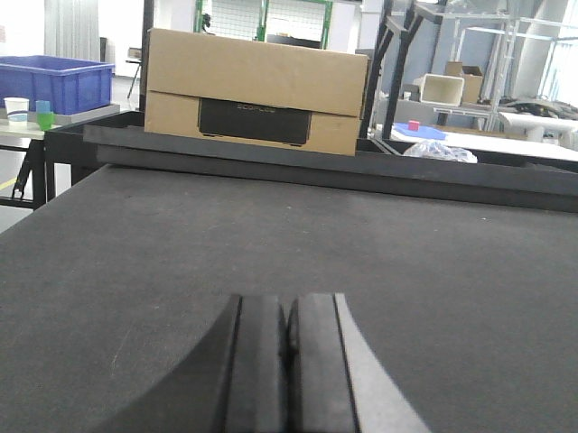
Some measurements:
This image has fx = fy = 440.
3D distance between the spot at (242,56) and the spot at (166,69): 0.157m
the spot at (27,60) depth value: 1.677m
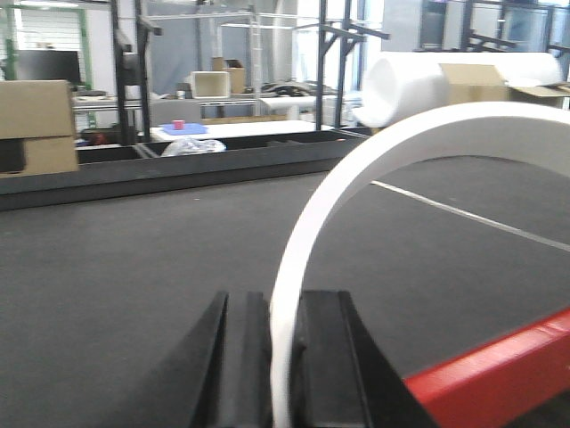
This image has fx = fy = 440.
3D distance between the spot at (386,272) and the spot at (36,87): 0.765m
the spot at (42,358) depth value: 0.512m
